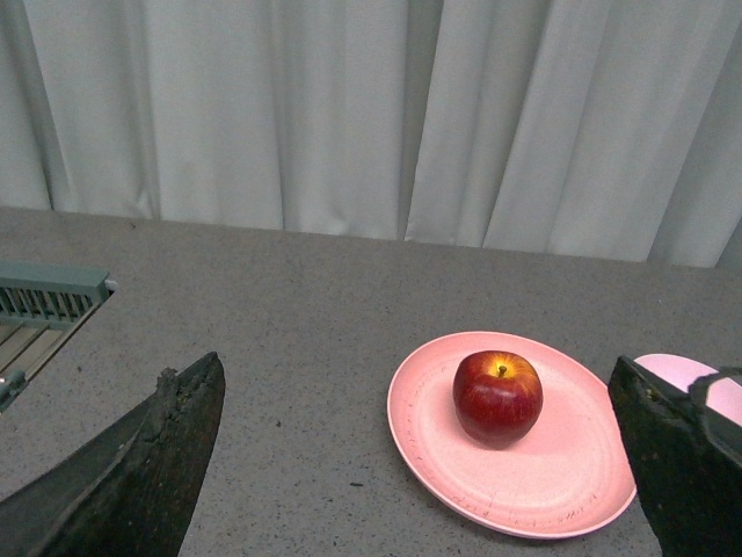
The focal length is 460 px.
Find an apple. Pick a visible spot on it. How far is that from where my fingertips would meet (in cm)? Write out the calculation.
Where the fingertips would meet: pixel (417, 369), depth ~ 10.2 cm
Apple: pixel (499, 393), depth ~ 38.4 cm
Ahead = object depth - fingertip depth = 38.4 - 10.2 = 28.2 cm
Right of the fingertips ~ 9.7 cm
Down from the fingertips ~ 7.2 cm
Straight-line distance = sqrt(ahead**2 + right**2 + down**2) = sqrt(28.2**2 + 9.7**2 + 7.2**2) = 30.7 cm
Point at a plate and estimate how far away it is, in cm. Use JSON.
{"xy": [562, 482], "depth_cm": 39.5}
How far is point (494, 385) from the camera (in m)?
0.388
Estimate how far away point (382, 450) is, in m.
0.415
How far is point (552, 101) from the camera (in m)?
0.610
